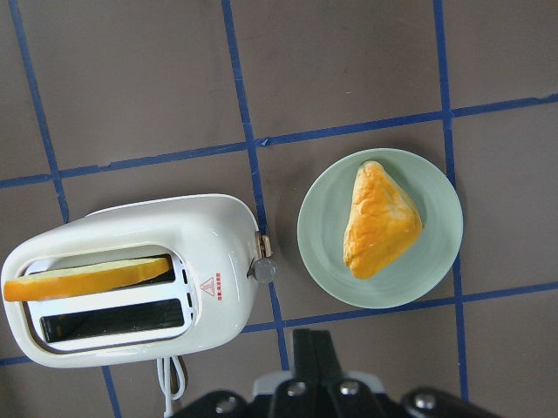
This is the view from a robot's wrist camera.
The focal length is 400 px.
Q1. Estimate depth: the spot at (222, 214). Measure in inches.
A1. Approximately 15.2 in

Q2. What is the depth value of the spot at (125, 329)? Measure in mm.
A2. Approximately 375 mm

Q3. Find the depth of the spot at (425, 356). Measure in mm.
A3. Approximately 544 mm

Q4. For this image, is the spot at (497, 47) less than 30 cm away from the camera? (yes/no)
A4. No

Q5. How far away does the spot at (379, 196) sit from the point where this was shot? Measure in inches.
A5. Approximately 18.0 in

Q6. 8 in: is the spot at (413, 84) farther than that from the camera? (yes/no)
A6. Yes

